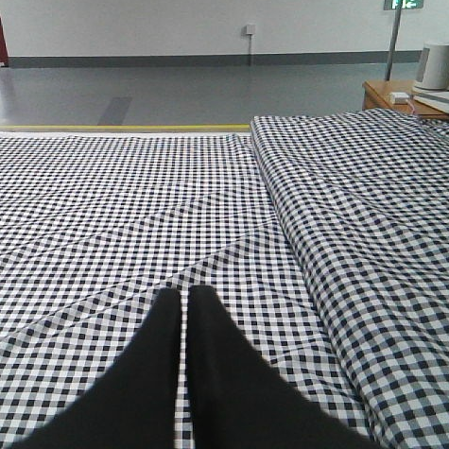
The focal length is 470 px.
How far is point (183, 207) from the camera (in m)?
1.092
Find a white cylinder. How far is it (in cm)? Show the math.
Location: (436, 61)
Edge pixels: (430, 89), (439, 42)
Span in the image = sqrt((439 - 430)^2 + (89 - 42)^2) = 48 px
Physical span: about 18.2 cm
Depth = focal length * physical span / span in the image = 470 * 18.2 / 48 = 178.2 cm
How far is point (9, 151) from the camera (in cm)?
144.2
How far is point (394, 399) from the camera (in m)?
0.535
